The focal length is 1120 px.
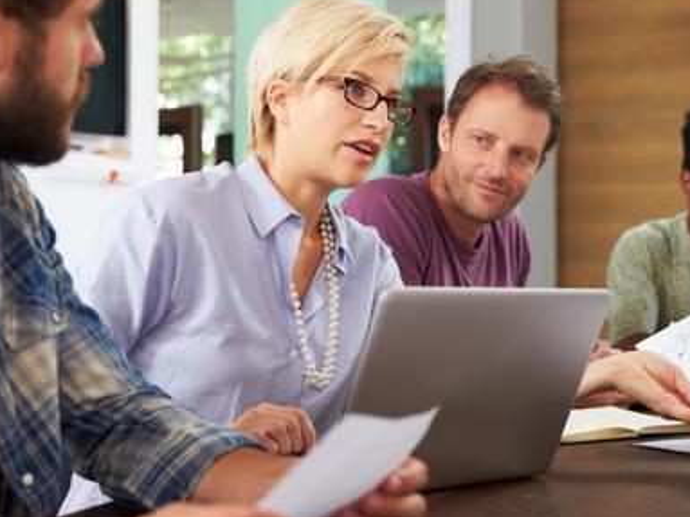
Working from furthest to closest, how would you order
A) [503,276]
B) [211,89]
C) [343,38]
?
1. [211,89]
2. [503,276]
3. [343,38]

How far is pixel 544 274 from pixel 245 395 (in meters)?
3.85

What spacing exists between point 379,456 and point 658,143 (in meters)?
4.63

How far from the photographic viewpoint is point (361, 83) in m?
1.78

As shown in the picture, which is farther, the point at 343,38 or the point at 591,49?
the point at 591,49

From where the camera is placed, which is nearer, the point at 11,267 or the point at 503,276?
the point at 11,267

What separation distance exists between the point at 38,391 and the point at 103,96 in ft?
7.85

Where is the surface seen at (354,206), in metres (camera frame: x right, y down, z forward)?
(0.02, -0.12, 2.50)

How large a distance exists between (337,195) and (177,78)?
497 centimetres

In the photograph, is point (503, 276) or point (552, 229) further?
point (552, 229)

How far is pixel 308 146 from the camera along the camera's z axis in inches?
69.5

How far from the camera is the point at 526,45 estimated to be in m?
5.19

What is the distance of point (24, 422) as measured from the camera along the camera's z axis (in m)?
1.12

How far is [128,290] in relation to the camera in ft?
5.29

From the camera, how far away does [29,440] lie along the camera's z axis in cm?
113

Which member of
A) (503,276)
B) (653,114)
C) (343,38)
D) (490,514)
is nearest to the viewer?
(490,514)

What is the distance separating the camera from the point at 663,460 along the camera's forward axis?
4.69ft

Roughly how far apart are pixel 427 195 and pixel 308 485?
1.79m

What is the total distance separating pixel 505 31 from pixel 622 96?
2.10 ft

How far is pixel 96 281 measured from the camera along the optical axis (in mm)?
1624

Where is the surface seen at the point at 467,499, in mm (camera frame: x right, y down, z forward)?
(130, 257, 1186)

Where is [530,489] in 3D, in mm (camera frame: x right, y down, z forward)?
(208, 259, 1246)

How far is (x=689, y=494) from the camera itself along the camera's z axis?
1213 millimetres
